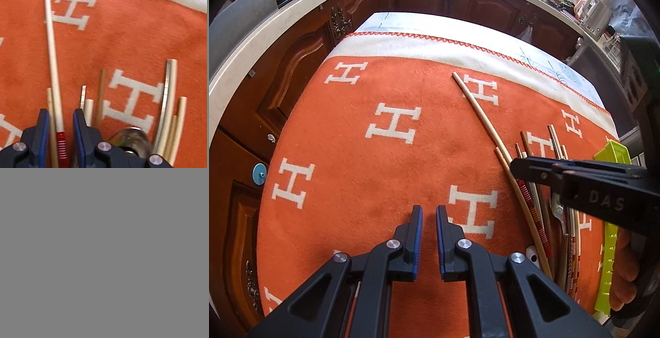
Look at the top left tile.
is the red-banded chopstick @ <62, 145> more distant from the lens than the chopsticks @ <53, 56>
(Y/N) N
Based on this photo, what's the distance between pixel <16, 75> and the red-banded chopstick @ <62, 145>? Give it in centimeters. Looks like 8.5 centimeters.
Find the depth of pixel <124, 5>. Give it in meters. 0.161 meters.
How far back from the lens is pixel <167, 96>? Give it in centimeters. The depth is 14.0 centimeters.
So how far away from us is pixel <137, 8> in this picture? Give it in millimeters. Looks like 159 millimeters.
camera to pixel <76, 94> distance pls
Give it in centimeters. Somewhere near 15.0 centimeters.
